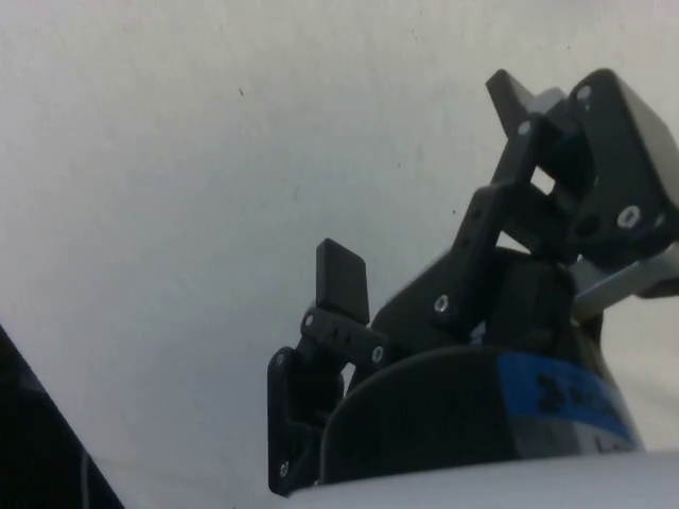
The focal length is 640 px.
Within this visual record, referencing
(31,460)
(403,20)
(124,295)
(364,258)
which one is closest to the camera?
(403,20)

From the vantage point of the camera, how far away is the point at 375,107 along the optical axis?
18.02 inches

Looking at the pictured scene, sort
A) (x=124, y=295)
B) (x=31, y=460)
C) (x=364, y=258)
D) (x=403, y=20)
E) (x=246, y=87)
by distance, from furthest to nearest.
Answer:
(x=31, y=460), (x=124, y=295), (x=364, y=258), (x=246, y=87), (x=403, y=20)

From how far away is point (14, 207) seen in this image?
1.724ft

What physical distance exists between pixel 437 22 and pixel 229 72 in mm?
146

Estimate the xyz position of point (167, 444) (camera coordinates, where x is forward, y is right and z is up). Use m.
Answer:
(0.655, -0.176, -0.181)

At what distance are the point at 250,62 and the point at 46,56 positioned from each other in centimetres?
14.6

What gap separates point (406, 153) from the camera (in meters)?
0.47

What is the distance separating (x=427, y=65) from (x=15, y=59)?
29.1cm

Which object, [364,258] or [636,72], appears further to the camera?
[364,258]

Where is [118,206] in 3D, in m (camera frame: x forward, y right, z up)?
(0.517, -0.178, 0.048)

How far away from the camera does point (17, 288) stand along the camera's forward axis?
568 mm

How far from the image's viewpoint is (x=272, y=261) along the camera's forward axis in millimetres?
532

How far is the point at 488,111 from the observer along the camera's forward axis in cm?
45.3

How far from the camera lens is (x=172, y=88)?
1.519 ft

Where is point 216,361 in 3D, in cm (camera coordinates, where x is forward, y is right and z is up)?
(59.2, -11.4, -8.7)

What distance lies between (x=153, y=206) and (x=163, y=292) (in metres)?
0.08

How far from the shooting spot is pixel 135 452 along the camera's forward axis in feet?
2.18

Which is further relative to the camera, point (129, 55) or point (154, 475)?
point (154, 475)

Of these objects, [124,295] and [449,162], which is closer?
[449,162]

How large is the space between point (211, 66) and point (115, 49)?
6.8 centimetres

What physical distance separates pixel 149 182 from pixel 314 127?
0.14m

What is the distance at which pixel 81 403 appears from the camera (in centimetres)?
63.4
